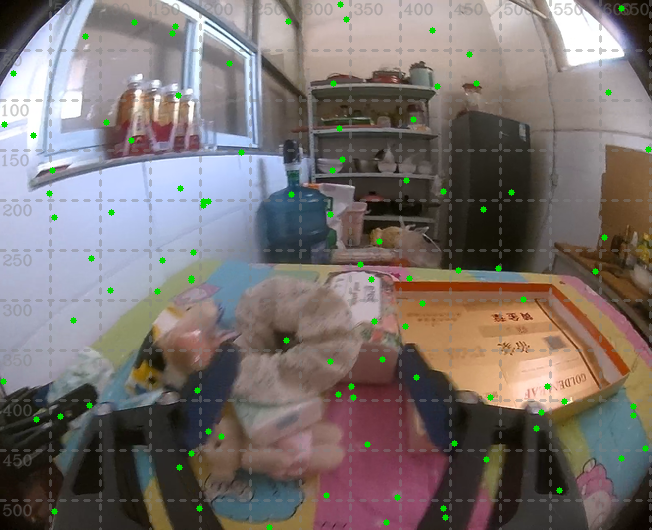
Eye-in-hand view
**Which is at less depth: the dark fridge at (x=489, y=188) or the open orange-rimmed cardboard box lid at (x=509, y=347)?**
open orange-rimmed cardboard box lid

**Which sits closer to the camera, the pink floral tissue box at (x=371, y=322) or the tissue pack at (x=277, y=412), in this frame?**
tissue pack

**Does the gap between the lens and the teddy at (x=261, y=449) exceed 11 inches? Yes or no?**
No

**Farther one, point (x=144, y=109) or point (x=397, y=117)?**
point (x=397, y=117)

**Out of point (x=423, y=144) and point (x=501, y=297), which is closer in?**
point (x=501, y=297)

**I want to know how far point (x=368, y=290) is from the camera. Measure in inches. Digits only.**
10.4

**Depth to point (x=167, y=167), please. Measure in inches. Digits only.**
17.6

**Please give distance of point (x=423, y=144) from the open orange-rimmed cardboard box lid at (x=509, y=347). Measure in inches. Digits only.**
83.8

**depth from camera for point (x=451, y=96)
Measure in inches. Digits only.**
62.1

